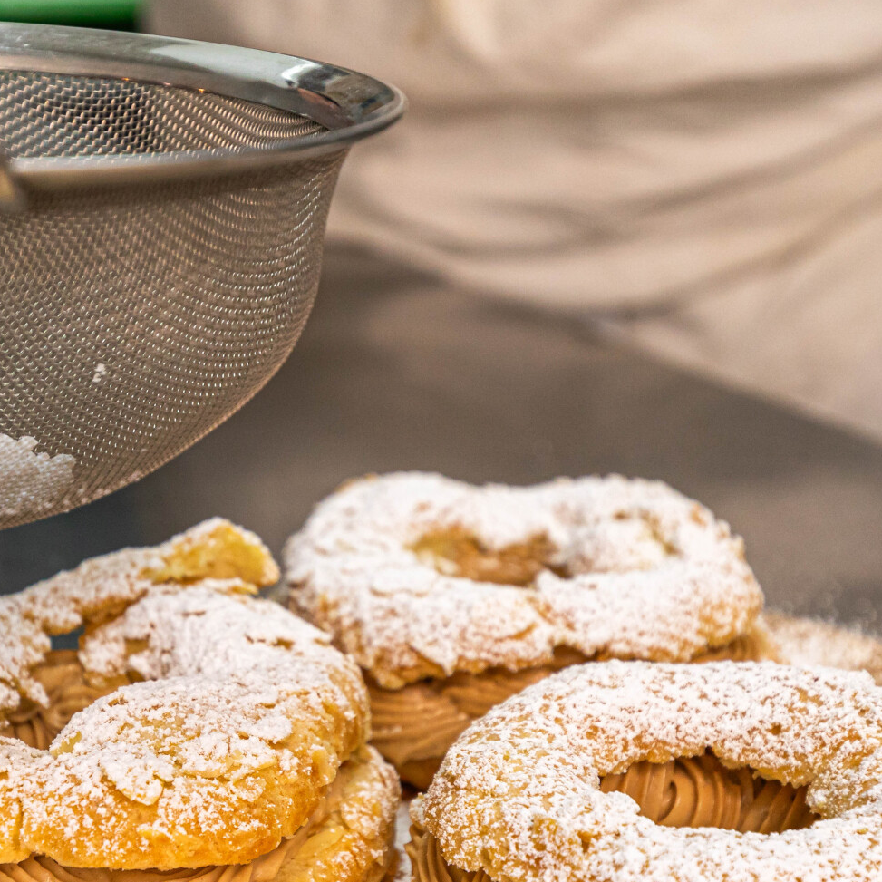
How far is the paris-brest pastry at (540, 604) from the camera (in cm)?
52.7
